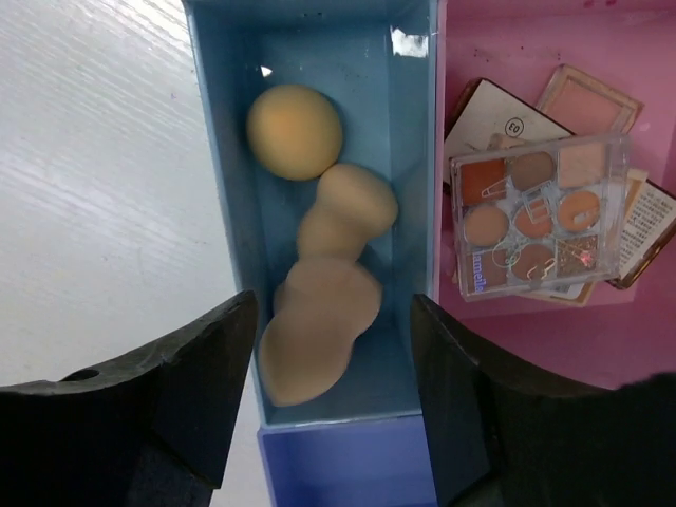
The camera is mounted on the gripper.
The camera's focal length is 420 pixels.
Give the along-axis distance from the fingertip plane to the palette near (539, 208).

Close to 1.8 inches.

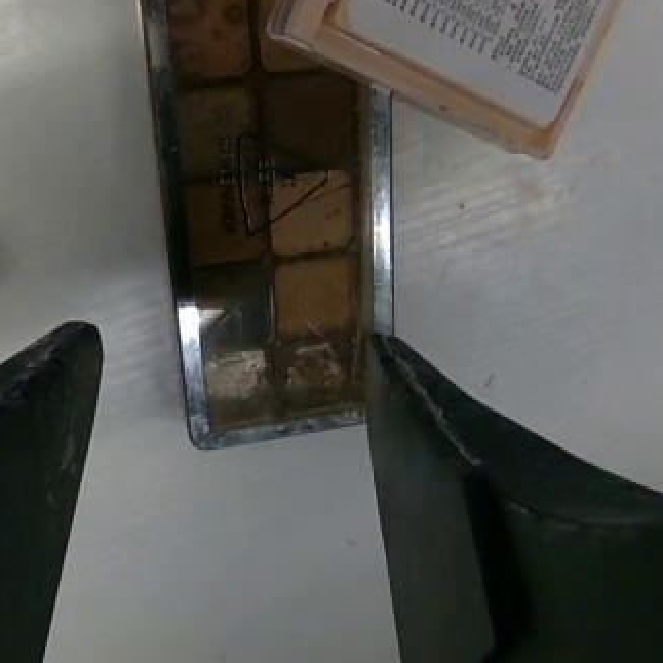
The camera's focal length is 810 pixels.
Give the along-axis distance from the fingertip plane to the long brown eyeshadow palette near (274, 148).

Close to 1.9 inches.

